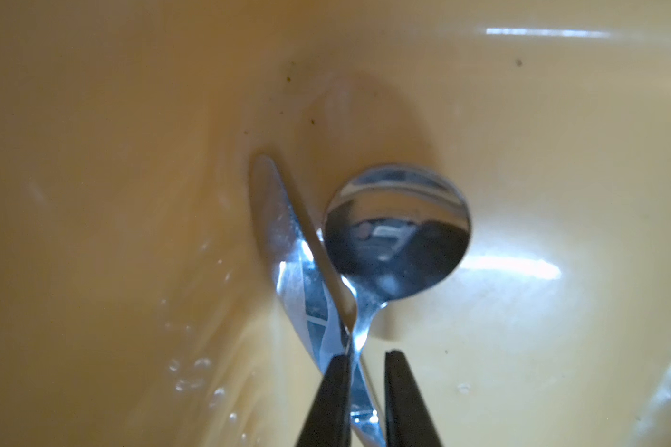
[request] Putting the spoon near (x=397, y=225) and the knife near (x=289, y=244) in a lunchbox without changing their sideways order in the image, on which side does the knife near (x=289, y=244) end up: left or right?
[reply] Left.
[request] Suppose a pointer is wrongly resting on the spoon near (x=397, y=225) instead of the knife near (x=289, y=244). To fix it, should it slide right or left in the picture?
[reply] Left.
